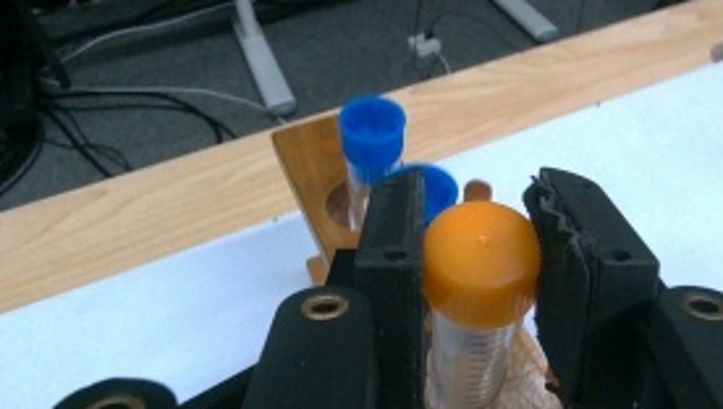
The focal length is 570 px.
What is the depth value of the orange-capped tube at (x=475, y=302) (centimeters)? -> 8.0 centimeters.
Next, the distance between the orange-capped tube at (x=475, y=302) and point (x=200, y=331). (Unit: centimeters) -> 19.2 centimeters.
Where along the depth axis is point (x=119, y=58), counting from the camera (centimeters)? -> 166.1 centimeters.
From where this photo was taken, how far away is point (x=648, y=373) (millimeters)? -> 70 millimeters.
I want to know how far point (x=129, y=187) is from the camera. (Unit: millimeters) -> 348 millimeters.
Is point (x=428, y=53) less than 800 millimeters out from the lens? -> No.
